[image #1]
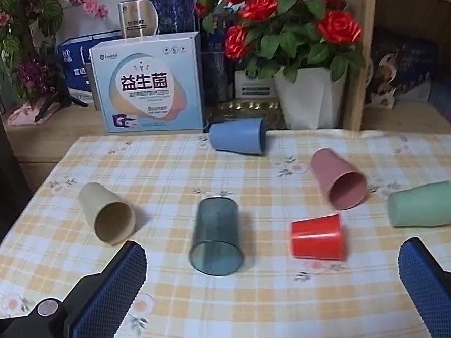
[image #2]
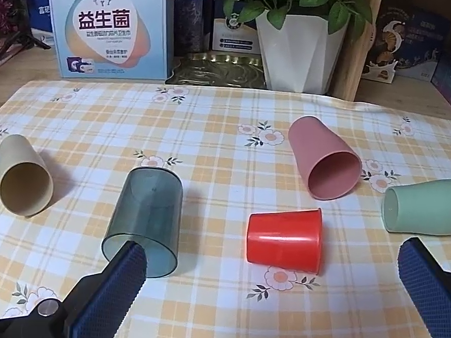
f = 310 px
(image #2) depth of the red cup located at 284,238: 263 millimetres
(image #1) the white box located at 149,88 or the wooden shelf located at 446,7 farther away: the wooden shelf
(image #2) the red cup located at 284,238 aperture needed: 67 millimetres
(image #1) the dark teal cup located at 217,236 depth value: 359 millimetres
